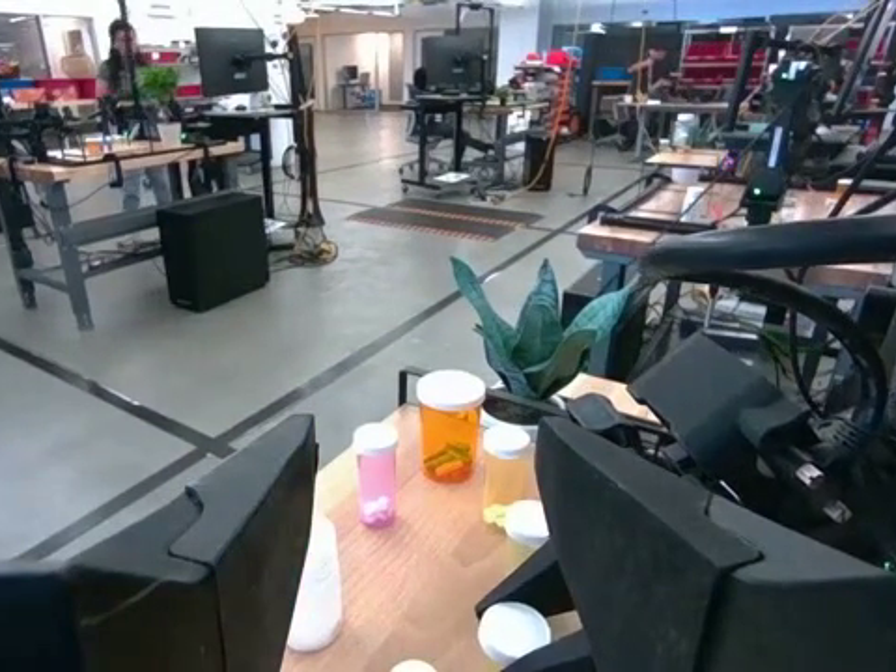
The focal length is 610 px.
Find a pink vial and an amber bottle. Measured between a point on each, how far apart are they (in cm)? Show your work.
Pink vial: pixel (374, 473), depth ≈ 36.5 cm
Amber bottle: pixel (448, 424), depth ≈ 40.5 cm
Gap in the image plane ≈ 5.5 cm
Depth gap = 40.5 - 36.5 = 4.0 cm
Total distance = √(gap in the image plane² + depth gap²) = √(5.5² + 4.0²) = 6.8 cm
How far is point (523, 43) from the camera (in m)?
5.36
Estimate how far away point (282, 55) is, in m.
3.94
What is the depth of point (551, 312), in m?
0.58
